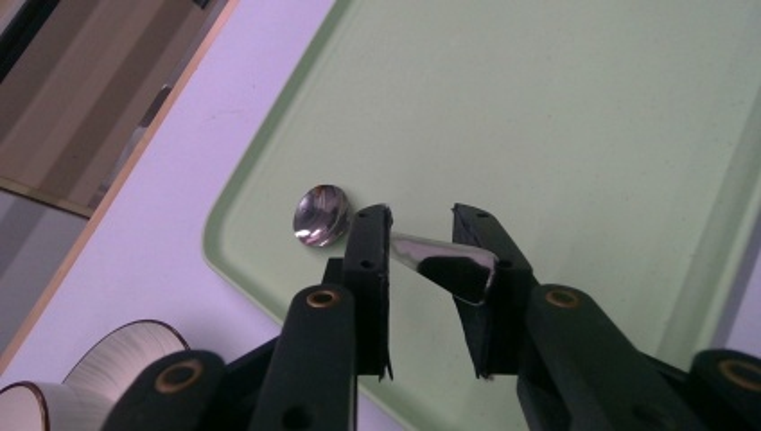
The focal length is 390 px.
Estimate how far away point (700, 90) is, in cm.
14.4
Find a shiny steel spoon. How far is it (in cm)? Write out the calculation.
Location: (323, 211)
Opposite edges: (300, 238), (344, 194)
Apparent size = sqrt((344 - 300)**2 + (238 - 194)**2) = 62 px
Physical size ~ 3.5 cm
Distance from the camera = focal length * physical size / apparent size = 390 * 3.5 / 62 = 22.0 cm
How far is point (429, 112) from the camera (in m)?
0.21
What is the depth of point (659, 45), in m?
0.16
